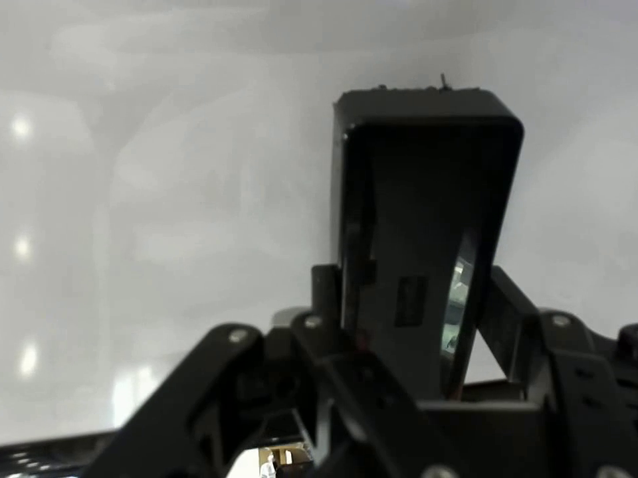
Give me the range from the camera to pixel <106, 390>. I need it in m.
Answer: 0.217
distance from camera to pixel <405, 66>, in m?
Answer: 0.184
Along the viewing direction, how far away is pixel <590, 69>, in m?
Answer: 0.205
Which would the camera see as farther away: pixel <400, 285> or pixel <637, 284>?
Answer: pixel <637, 284>
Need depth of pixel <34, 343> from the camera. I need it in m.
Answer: 0.197
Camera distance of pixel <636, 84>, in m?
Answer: 0.214
